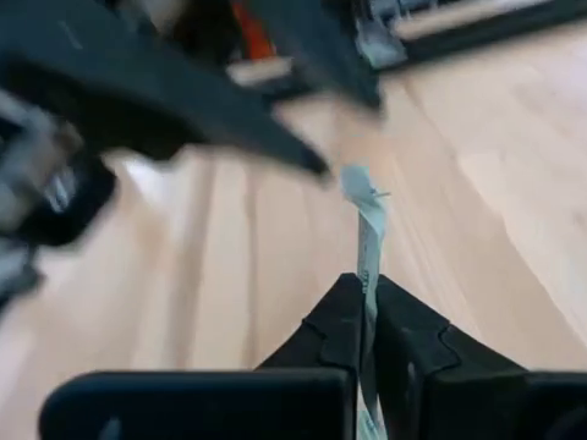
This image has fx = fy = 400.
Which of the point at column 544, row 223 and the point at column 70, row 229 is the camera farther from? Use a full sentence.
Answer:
Depth comparison of the point at column 544, row 223 and the point at column 70, row 229: the farther is the point at column 544, row 223.
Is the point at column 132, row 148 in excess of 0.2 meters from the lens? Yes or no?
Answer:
no
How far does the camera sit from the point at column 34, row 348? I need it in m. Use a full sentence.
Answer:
The z-distance from the camera to the point at column 34, row 348 is 0.318 meters.
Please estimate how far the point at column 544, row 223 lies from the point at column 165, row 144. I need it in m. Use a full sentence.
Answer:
The distance from the point at column 544, row 223 to the point at column 165, row 144 is 0.257 meters.
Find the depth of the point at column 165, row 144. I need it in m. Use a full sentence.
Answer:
The distance from the camera to the point at column 165, row 144 is 0.126 meters.
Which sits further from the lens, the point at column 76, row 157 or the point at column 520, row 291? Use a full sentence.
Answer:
In this photo, of the point at column 520, row 291 and the point at column 76, row 157, the more distant one is the point at column 520, row 291.
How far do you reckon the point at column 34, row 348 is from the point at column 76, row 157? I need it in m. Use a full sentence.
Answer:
The actual distance between the point at column 34, row 348 and the point at column 76, row 157 is close to 0.245 meters.
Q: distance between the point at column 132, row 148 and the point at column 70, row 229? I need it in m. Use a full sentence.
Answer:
The 3D distance between the point at column 132, row 148 and the point at column 70, row 229 comes to 0.046 meters.
